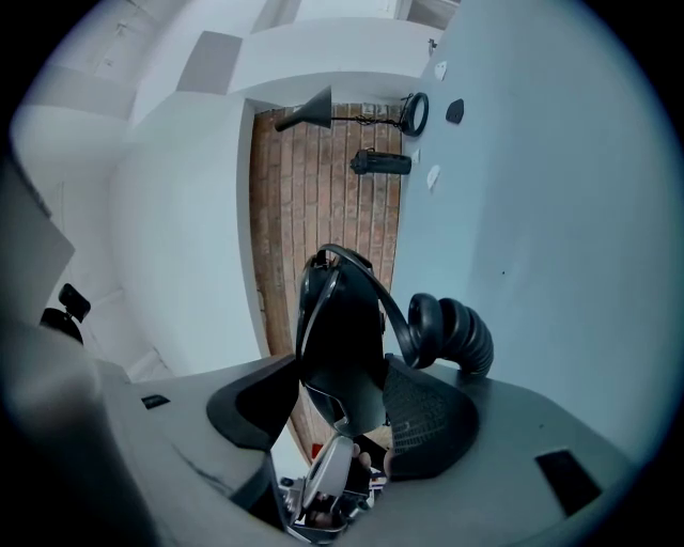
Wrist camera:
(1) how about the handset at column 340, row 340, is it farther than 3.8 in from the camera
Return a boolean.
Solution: False
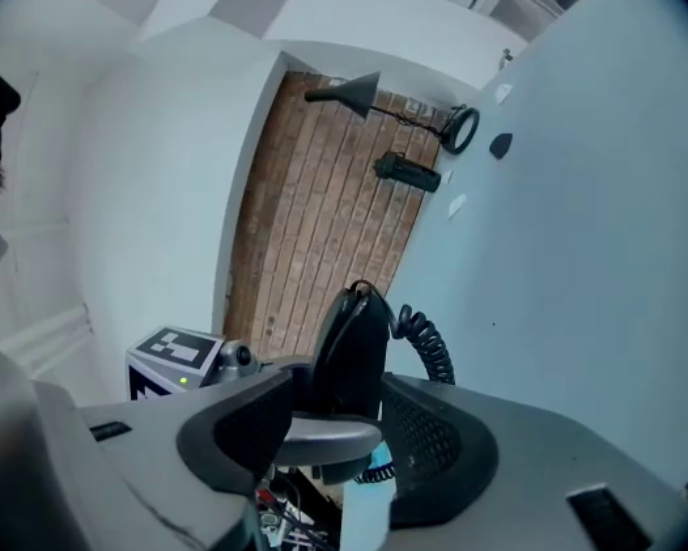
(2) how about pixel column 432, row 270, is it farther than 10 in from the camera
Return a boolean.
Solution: True
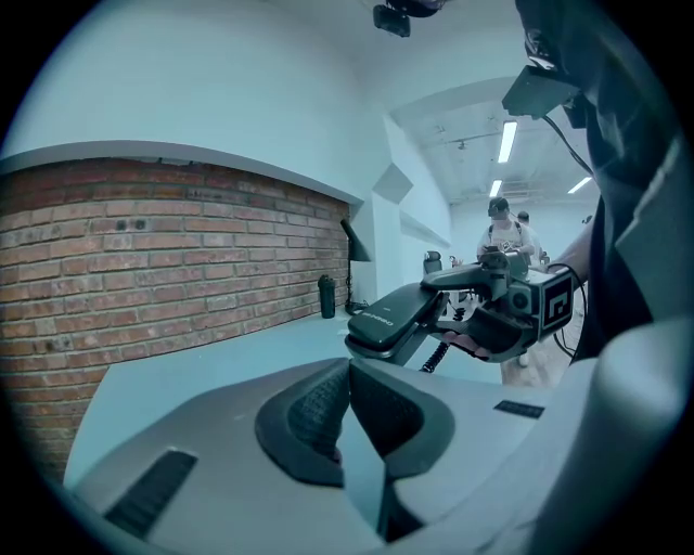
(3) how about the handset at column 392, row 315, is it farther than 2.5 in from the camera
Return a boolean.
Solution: True
